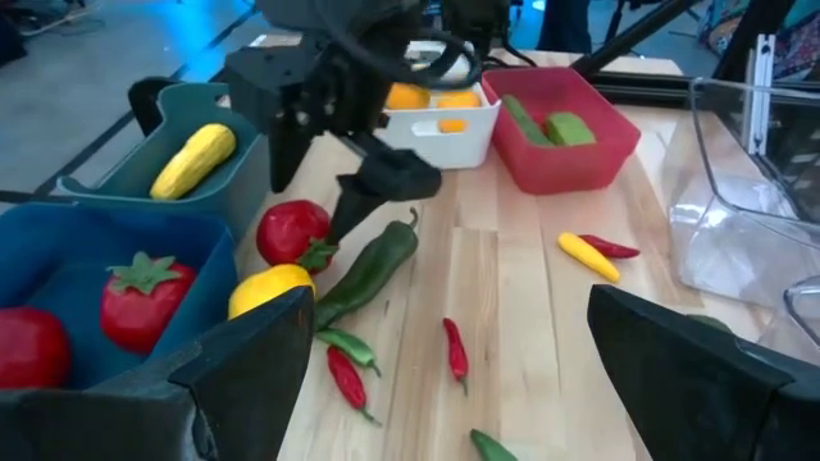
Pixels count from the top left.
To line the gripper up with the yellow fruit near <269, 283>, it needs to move 5 in to the left.
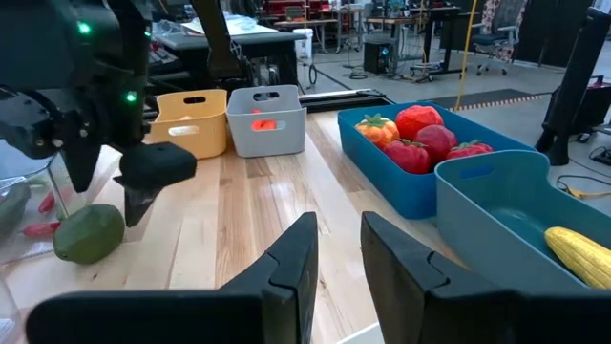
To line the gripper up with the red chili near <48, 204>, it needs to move 11 in to the left.
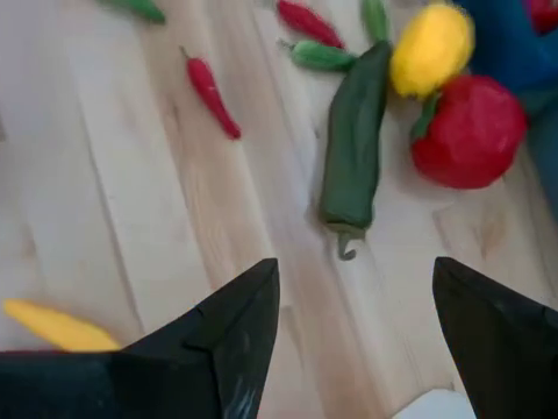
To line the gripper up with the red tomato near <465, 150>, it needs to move 3 in to the right.
